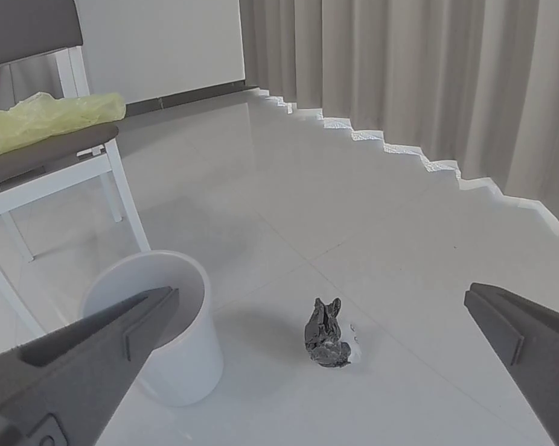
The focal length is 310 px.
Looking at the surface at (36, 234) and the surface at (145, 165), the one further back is the surface at (145, 165).
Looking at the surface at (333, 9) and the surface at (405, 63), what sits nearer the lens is the surface at (405, 63).
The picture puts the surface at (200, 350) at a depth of 514 millimeters.
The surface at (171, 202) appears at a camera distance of 1172 millimeters.
